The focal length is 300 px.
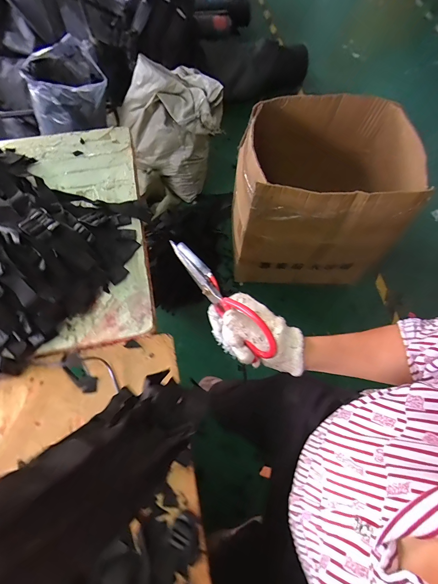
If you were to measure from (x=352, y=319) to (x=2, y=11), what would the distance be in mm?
2064

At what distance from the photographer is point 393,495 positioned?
9.63 inches

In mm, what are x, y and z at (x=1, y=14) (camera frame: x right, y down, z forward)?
(-962, -1227, 1340)

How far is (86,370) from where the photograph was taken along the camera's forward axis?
48.8 centimetres

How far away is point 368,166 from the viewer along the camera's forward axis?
3.975 feet

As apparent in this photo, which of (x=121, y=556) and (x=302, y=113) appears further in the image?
(x=302, y=113)

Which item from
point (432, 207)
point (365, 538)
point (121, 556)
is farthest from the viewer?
point (432, 207)

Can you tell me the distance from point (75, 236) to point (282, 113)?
2.682 ft

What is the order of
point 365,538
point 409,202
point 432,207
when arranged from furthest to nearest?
point 432,207 > point 409,202 > point 365,538

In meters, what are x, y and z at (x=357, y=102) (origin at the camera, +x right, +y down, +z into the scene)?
(0.419, -0.569, 0.913)

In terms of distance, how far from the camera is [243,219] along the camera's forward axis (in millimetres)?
1007

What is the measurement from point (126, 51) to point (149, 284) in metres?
1.25

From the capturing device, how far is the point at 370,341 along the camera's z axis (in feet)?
1.32

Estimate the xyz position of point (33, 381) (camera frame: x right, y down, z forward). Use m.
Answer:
(-0.298, 0.144, 0.478)

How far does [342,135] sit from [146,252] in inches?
35.49

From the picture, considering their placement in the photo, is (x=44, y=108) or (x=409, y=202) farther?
(x=44, y=108)

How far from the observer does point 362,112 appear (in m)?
0.95

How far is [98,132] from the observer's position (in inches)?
27.07

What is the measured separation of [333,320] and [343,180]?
2.064 feet

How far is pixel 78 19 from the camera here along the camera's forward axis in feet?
4.21

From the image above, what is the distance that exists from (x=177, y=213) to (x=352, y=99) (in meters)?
0.71

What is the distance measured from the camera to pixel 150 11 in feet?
4.06

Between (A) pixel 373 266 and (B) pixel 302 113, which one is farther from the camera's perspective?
(A) pixel 373 266
